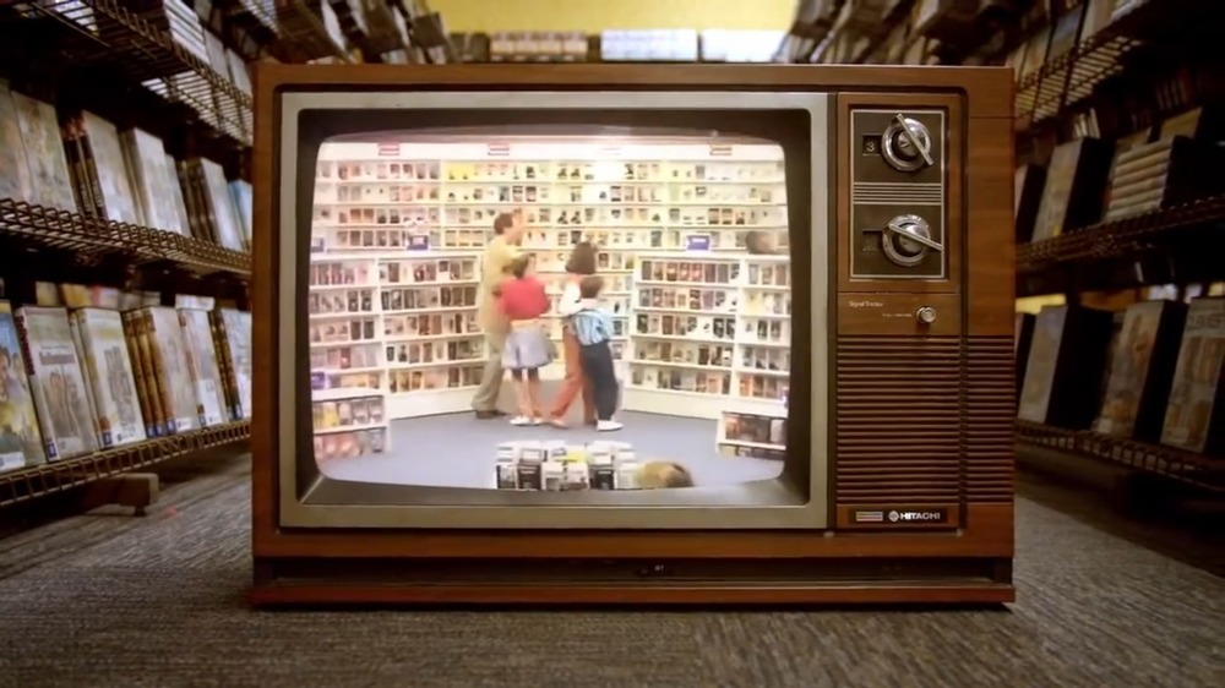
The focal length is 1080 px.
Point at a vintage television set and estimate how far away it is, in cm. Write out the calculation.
Location: (700, 304)
Endpoints: (259, 334), (1012, 334)
Apparent span = 1012 - 259 = 753 px
True span: about 61.2 cm
Distance from the camera = focal length * true span / apparent span = 1080 * 61.2 / 753 = 87.8 cm
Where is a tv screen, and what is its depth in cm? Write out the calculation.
Location: (555, 311)
Endpoints: (281, 306), (825, 311)
Apparent span = sqrt((825 - 281)^2 + (311 - 306)^2) = 544 px
True span: about 44.2 cm
Distance from the camera = focal length * true span / apparent span = 1080 * 44.2 / 544 = 87.8 cm
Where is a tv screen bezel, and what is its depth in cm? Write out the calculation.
Location: (576, 508)
Endpoints: (277, 327), (831, 327)
Apparent span = 831 - 277 = 554 px
True span: about 44.7 cm
Distance from the camera = focal length * true span / apparent span = 1080 * 44.7 / 554 = 87.1 cm
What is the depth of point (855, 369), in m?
0.88
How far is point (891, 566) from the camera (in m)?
0.89
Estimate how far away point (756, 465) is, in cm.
89.4
